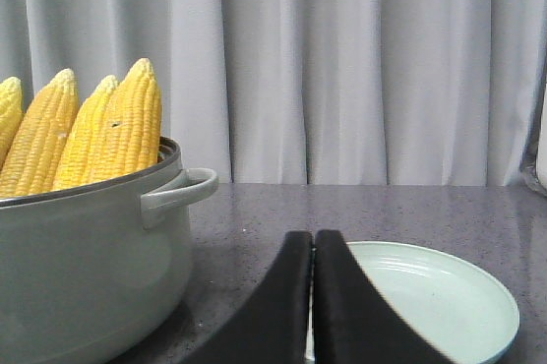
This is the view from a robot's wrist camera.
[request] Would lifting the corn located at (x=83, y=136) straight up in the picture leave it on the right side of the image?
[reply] no
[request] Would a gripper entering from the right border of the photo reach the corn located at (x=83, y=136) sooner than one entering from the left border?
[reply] no
